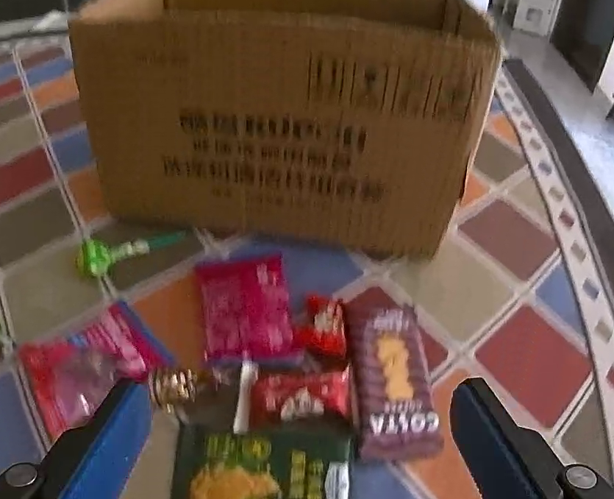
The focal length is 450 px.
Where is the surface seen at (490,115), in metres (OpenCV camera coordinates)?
(0.200, -0.147, 0.453)

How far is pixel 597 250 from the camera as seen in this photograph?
1.045 ft

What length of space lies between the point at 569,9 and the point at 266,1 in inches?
138.08

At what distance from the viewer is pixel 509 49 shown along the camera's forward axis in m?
2.68

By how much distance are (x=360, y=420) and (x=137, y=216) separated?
20.1 cm

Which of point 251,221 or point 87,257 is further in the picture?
point 251,221

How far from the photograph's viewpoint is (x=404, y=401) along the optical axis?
22.1cm

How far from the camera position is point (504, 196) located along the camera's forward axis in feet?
1.17

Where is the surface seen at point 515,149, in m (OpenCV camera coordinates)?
(0.206, -0.099, 0.408)

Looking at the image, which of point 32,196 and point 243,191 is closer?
point 243,191

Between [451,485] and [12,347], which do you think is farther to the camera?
[12,347]

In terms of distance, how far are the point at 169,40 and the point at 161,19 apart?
0.01 m

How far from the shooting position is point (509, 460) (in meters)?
0.08

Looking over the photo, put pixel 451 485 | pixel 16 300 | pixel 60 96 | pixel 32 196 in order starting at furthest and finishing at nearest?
pixel 60 96 > pixel 32 196 > pixel 16 300 > pixel 451 485

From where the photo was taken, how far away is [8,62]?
53.8 centimetres

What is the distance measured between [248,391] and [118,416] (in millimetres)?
130

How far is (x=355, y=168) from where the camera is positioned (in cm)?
24.9

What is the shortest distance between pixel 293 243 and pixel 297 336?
81mm

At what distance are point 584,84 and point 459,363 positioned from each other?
302.1cm

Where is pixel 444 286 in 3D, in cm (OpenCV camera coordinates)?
(9.0, 2.4, 28.8)

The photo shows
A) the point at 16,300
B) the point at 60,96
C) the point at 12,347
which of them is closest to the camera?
the point at 12,347

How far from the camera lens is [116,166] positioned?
269mm

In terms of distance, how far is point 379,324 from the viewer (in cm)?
25.1
